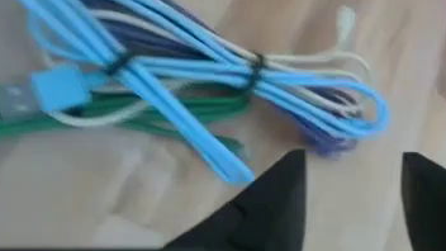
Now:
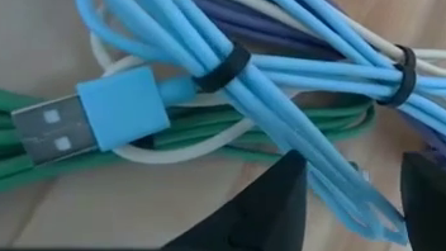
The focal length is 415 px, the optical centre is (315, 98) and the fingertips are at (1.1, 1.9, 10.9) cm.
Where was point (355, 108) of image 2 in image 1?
[233, 97]
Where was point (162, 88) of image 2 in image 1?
[87, 78]
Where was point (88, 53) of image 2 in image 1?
[38, 57]
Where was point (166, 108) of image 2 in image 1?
[90, 91]
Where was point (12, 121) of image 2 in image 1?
out of view
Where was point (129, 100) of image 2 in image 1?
[63, 84]
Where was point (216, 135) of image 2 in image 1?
[125, 109]
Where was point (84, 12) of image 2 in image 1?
[35, 34]
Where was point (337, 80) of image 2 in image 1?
[203, 73]
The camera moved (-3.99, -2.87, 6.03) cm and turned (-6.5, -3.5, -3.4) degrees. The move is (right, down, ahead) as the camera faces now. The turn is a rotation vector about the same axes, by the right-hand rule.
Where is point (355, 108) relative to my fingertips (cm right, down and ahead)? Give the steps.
Match in image 1: (233, 97)
Lens distortion: small
Corrected for the turn = (233, 97) rotated by (6.5, 3.5, 3.4) degrees = (260, 46)
Shift in x = 260 - 355 = -95 px
Pixels from centre = 260 - 315 = -55 px
Depth = (focal length * move right - pixels from centre * move ahead) / shift = (415 * (-3.99) - (-55) * 6.03) / (-95) = (-1655.85 - (-331.65)) / (-95) = -1324.2 / (-95) = 13.9 cm
Right of the camera = (x - centre x) * depth / focal length = (355 - 315) * 13.9 / 415 = 1.3 cm
Down from the camera = (y - centre y) * depth / focal length = (108 - 98) * 13.9 / 415 = 0.3 cm
From the fingertips = (right, down, depth) - fingertips = (1.3, 0.3, 13.9) - (1.1, 1.9, 10.9) = (0.2, -1.6, 3.0) cm
Is that point where the fingertips would close? no
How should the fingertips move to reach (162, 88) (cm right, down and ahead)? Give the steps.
Match in image 1: (87, 78)
Lens distortion: small
Corrected for the turn = (87, 78) rotated by (6.5, 3.5, 3.4) degrees = (119, 19)
Shift in y = 19 - 88 = -69 px
Pixels from centre = 19 - 98 = -79 px
Depth = (focal length * move down - pixels from centre * move ahead) / shift = (415 * (-2.87) - (-79) * 6.03) / (-69) = (-1191.05 - (-476.37)) / (-69) = -714.68 / (-69) = 10.4 cm
Right of the camera = (x - centre x) * depth / focal length = (162 - 315) * 10.4 / 415 = -3.8 cm
Down from the camera = (y - centre y) * depth / focal length = (88 - 98) * 10.4 / 415 = -0.3 cm
From the fingertips = (right, down, depth) - fingertips = (-3.8, -0.3, 10.4) - (1.1, 1.9, 10.9) = (-4.9, -2.2, -0.5) cm
Is that point where the fingertips would close? no
